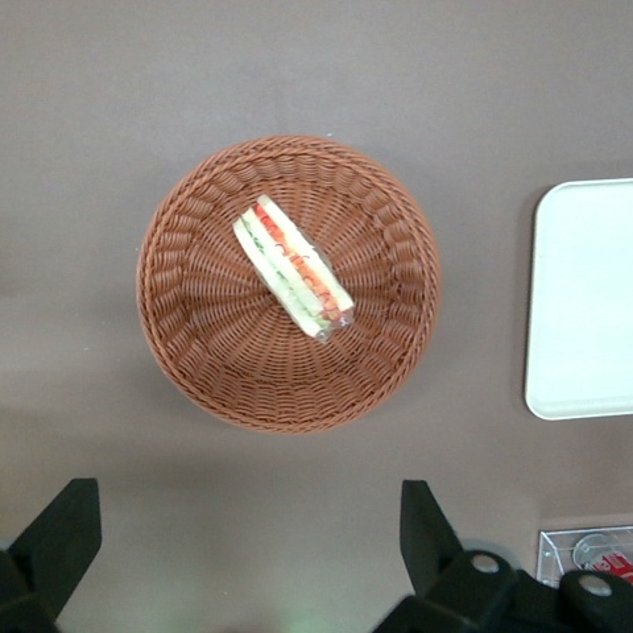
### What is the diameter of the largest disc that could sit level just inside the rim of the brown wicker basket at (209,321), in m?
0.275 metres

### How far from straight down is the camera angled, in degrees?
14°

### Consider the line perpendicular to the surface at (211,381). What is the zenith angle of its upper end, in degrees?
58°

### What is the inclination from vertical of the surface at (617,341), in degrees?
89°

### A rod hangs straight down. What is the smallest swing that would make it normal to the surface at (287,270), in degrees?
42°

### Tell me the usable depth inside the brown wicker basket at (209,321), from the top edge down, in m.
0.047 metres

